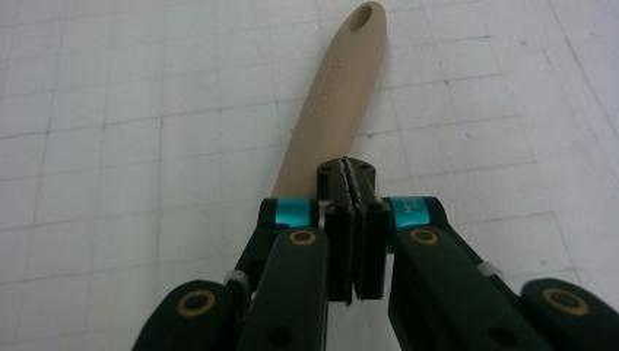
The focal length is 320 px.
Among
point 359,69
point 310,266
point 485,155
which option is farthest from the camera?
point 485,155

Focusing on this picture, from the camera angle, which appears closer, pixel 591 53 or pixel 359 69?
pixel 359 69

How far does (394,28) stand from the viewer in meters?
0.140

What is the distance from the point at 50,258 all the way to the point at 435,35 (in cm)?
17.6

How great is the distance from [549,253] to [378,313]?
6.3 centimetres

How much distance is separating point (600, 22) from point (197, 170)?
182 mm

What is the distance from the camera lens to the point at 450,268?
58 millimetres

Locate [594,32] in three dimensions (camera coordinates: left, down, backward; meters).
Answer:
(-0.123, -0.061, -0.136)

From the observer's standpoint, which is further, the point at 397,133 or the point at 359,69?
the point at 397,133

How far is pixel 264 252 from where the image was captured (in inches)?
2.86

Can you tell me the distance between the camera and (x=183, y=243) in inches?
4.46

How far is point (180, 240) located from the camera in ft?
0.373

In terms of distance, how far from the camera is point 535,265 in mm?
107

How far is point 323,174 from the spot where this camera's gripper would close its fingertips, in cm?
2.6

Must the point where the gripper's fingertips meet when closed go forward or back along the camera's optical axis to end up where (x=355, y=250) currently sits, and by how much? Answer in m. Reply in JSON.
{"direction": "back", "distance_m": 0.037}

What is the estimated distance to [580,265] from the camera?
0.107 metres

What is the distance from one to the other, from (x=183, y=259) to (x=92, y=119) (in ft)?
0.237

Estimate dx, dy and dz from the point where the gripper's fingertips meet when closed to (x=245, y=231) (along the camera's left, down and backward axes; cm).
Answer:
(3.2, 1.4, -0.1)

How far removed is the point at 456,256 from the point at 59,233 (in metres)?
0.133

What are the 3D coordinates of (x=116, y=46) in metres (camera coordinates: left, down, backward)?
(0.087, -0.058, -0.142)

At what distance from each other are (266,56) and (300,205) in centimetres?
8.3

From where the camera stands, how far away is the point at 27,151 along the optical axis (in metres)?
0.127

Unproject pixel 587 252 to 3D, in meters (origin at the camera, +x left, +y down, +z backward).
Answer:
(-0.095, 0.026, -0.108)

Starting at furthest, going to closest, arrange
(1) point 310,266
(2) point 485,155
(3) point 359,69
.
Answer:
(2) point 485,155 > (3) point 359,69 > (1) point 310,266

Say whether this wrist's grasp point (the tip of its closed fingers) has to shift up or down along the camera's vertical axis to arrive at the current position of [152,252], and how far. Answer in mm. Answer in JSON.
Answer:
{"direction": "down", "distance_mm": 21}

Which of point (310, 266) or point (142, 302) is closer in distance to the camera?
point (310, 266)

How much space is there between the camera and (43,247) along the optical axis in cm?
11.5
